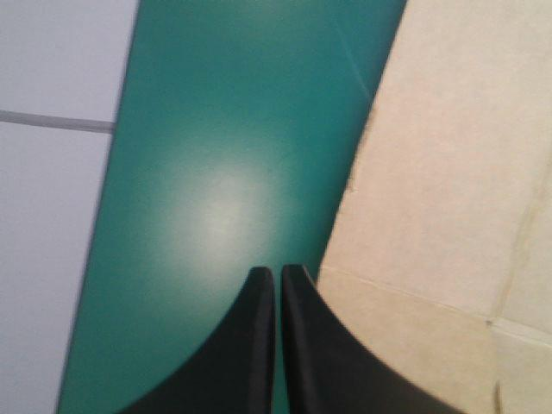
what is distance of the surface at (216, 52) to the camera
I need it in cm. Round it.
Approximately 28 centimetres

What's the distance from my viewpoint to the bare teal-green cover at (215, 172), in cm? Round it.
Approximately 27 centimetres

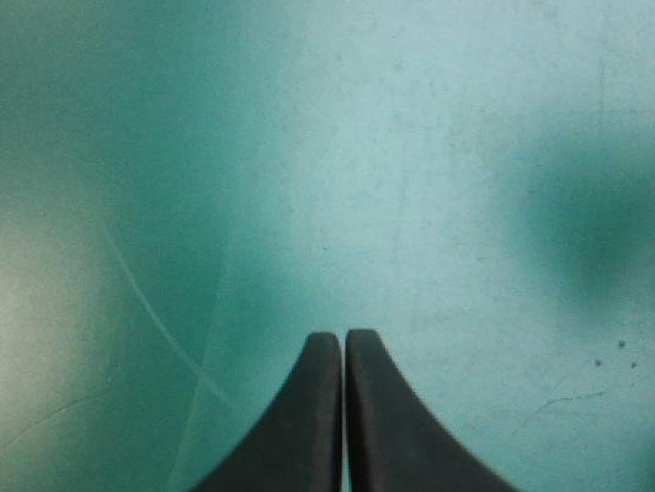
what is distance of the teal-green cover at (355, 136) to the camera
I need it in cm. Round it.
Approximately 24 centimetres

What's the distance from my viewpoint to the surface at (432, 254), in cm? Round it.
Approximately 25 centimetres

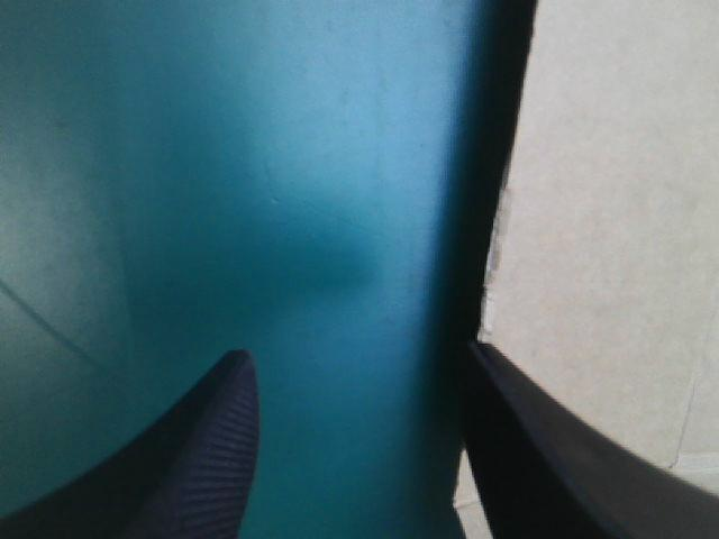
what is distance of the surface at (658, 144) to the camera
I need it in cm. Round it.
Approximately 17 centimetres

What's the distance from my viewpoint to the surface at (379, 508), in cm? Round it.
Approximately 18 centimetres

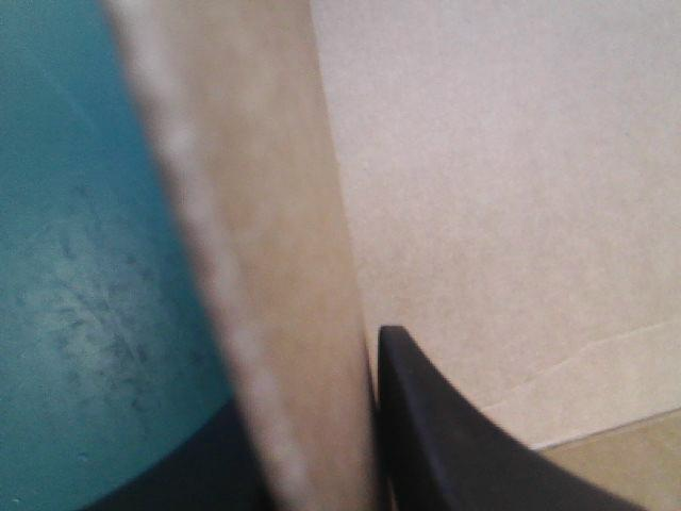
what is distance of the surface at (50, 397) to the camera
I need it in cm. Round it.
Approximately 17 centimetres

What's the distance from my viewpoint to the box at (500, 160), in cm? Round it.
Approximately 17 centimetres

